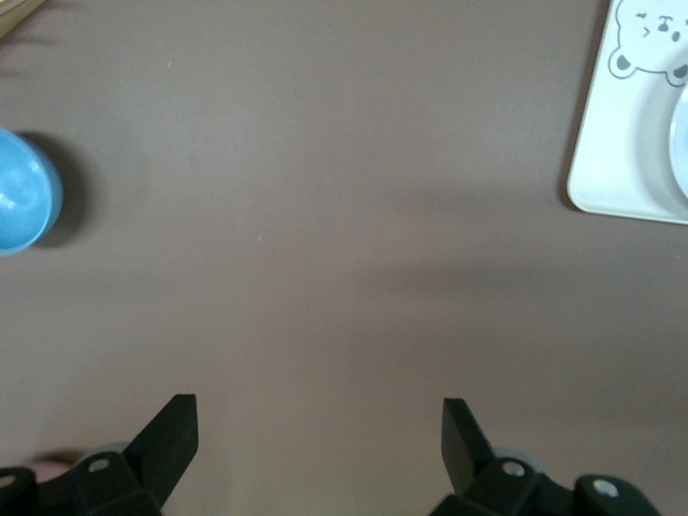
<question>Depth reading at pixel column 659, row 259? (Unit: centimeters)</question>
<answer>53.2 cm</answer>
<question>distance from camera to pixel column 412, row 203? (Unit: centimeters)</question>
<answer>50.7 cm</answer>
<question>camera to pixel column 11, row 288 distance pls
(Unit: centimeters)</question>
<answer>51.5 cm</answer>
